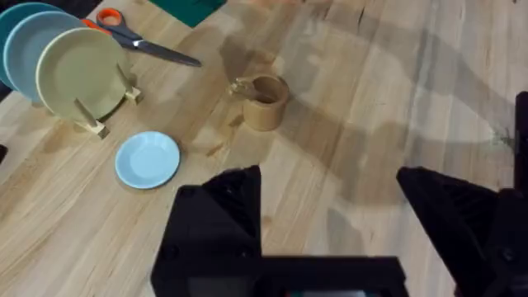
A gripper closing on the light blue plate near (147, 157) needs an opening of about 7.8 centimeters.
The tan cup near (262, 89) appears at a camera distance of 40.7 centimeters.
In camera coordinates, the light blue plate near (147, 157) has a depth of 38.8 centimeters.
